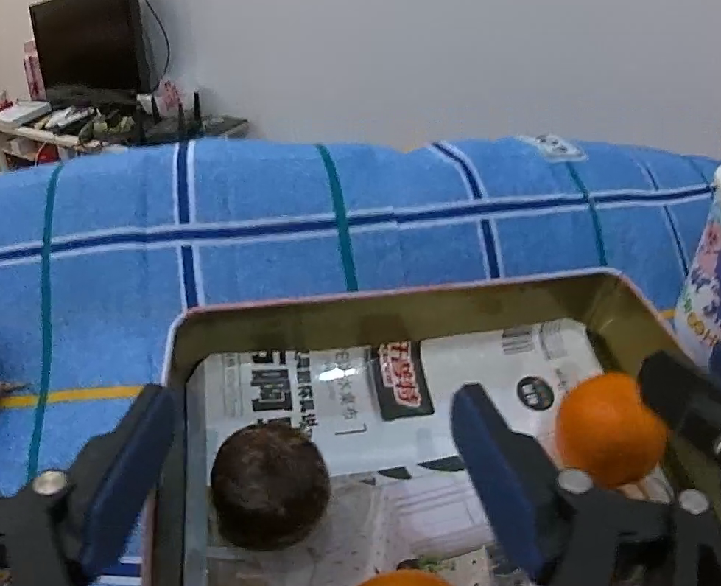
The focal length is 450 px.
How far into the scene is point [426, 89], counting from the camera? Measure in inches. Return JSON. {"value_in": 43.7}
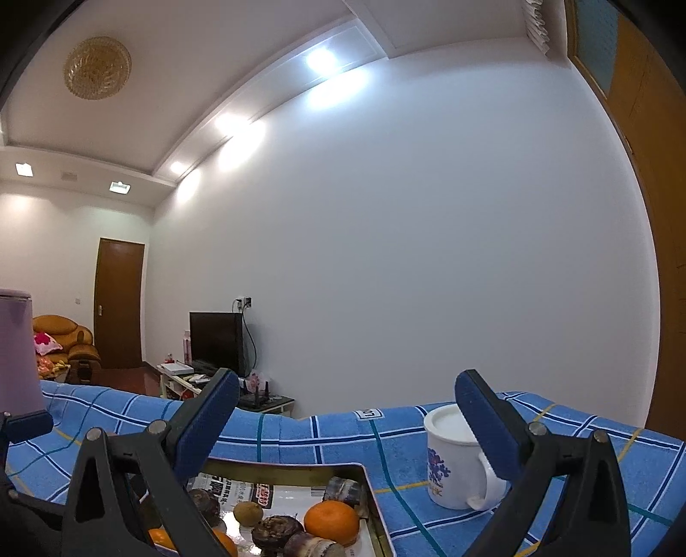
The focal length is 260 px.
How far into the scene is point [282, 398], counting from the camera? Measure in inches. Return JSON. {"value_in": 60.4}
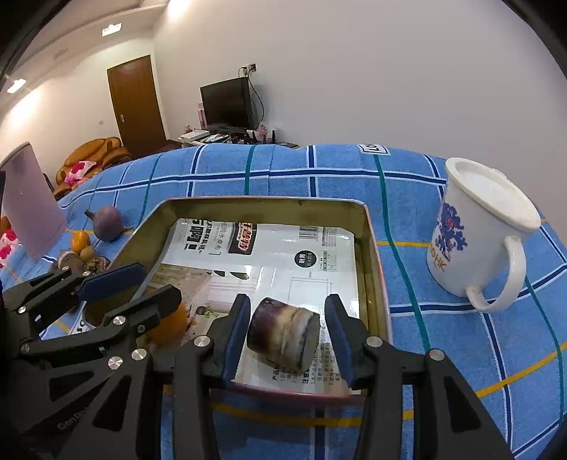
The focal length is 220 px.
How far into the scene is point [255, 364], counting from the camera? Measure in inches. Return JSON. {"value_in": 4.9}
